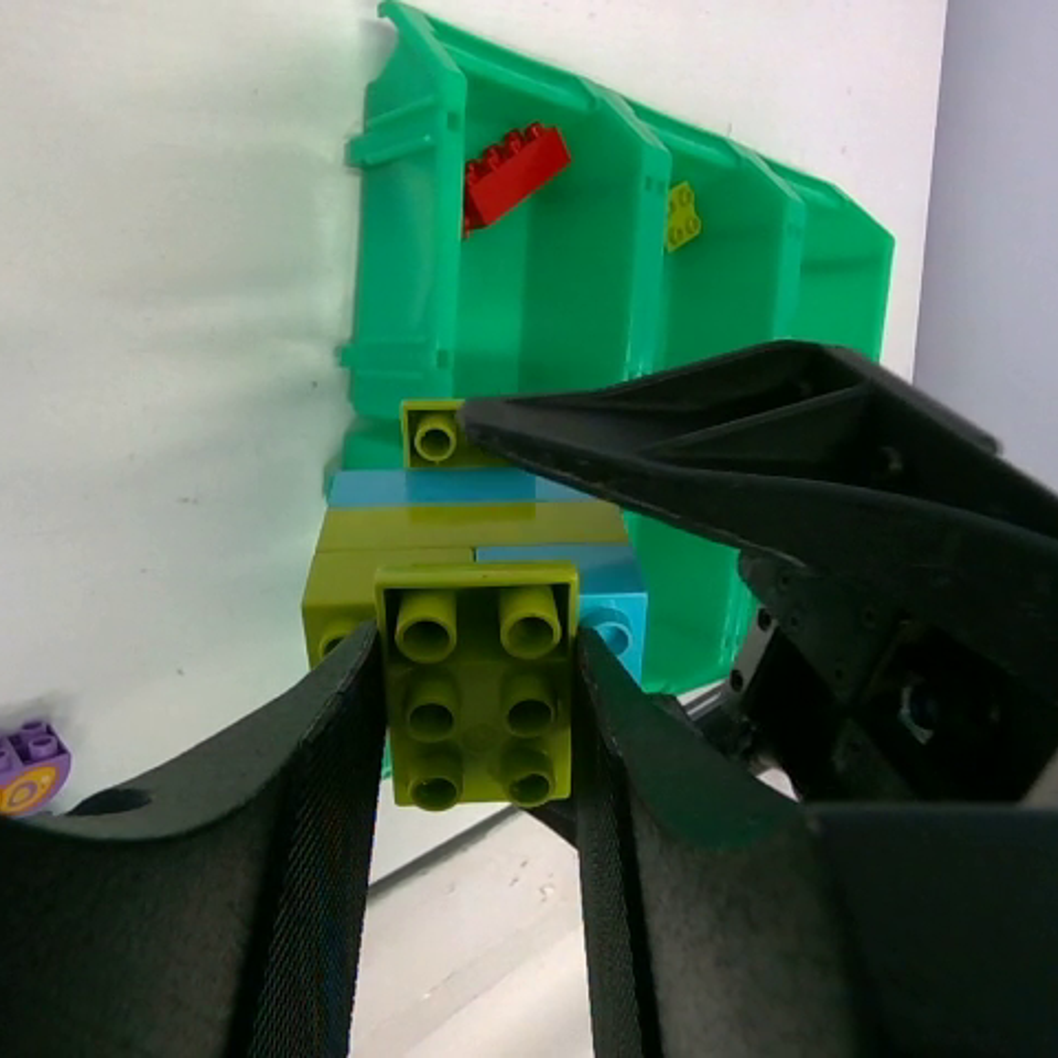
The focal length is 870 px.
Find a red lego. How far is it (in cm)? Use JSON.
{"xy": [514, 173], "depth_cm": 40.1}
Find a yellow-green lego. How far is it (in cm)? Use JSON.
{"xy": [686, 212], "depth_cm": 50.3}
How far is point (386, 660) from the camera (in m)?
0.140
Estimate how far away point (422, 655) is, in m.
0.136
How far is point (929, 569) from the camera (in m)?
0.133
